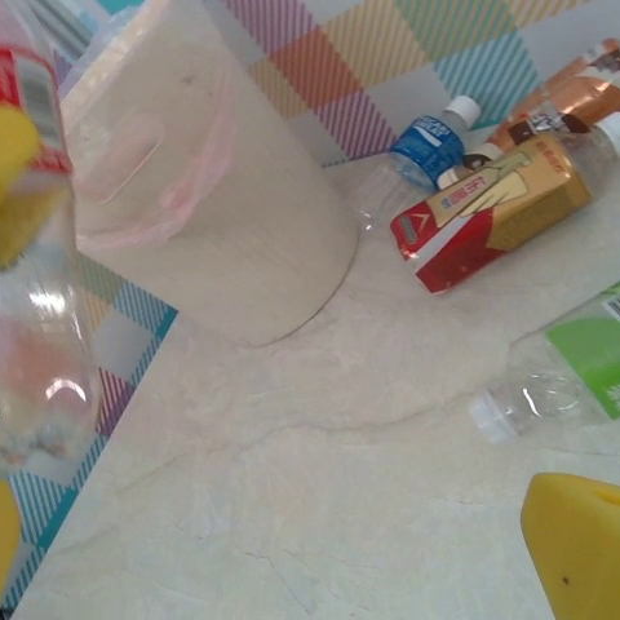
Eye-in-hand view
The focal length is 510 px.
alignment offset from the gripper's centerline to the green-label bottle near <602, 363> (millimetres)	182 to the right / 72 down
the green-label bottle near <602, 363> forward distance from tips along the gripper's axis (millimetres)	164
